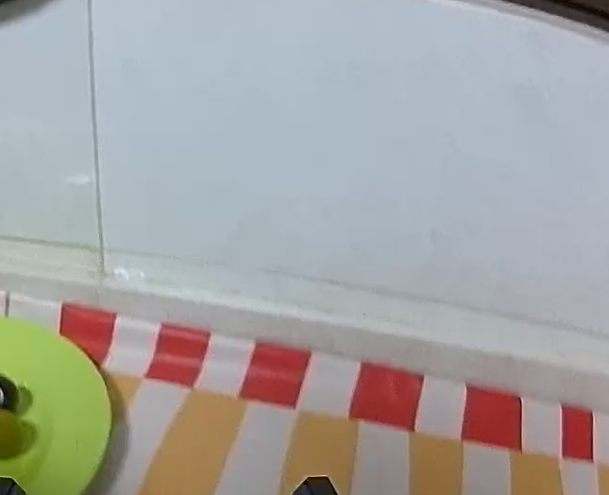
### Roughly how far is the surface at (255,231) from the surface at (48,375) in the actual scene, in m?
0.156 metres

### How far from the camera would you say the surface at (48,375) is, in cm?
32.2 centimetres.

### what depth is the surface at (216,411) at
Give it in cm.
Approximately 33.9 centimetres.

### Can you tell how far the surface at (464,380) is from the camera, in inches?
14.6 inches.

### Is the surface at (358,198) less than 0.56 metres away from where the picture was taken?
yes

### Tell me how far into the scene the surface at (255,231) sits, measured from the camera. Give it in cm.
The depth is 36.4 centimetres.

